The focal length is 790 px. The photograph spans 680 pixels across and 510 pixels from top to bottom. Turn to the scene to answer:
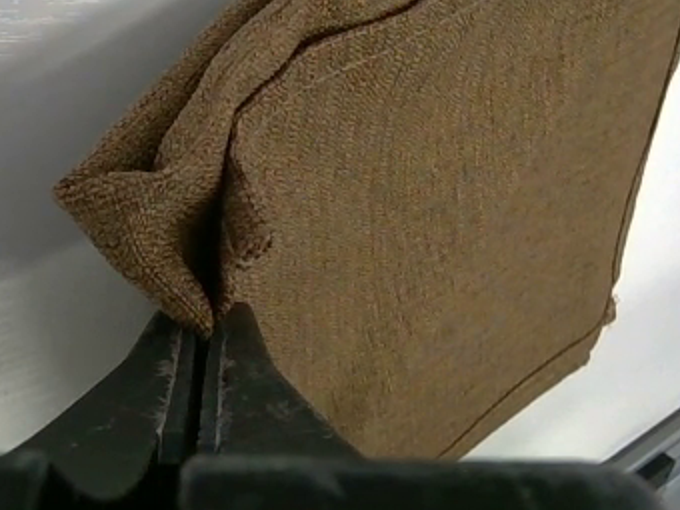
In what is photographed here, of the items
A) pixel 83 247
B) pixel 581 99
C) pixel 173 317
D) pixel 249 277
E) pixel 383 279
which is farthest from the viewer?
pixel 581 99

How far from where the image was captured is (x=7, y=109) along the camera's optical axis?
13.3 centimetres

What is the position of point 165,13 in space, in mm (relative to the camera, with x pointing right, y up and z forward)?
(-33, 46, 146)

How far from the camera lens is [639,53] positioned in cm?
27.6

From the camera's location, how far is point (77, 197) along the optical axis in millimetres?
129

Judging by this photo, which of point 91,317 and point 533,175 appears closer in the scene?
point 91,317

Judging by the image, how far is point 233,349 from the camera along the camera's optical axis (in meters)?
0.11

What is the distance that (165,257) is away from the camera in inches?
5.23

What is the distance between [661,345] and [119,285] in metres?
0.39

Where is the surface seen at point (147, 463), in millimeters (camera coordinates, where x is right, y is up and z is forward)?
(-18, -19, 72)

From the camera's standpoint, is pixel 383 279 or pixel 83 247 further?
pixel 383 279

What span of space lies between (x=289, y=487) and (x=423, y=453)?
28.5 centimetres

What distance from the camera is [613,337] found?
0.42 metres

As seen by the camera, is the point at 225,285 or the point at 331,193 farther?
the point at 331,193

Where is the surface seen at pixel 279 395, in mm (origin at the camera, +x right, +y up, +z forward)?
(-8, -17, 96)

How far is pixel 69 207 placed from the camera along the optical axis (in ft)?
0.42

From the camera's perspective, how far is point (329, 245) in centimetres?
20.3

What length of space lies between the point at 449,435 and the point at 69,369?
0.19 m

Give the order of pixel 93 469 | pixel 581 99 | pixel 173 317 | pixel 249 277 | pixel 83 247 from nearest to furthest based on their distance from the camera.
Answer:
pixel 93 469 → pixel 173 317 → pixel 83 247 → pixel 249 277 → pixel 581 99

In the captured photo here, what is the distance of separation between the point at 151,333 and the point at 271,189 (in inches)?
2.44

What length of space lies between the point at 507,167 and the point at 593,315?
0.14 meters

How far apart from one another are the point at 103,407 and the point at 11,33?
0.07m

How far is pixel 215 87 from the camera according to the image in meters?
0.14
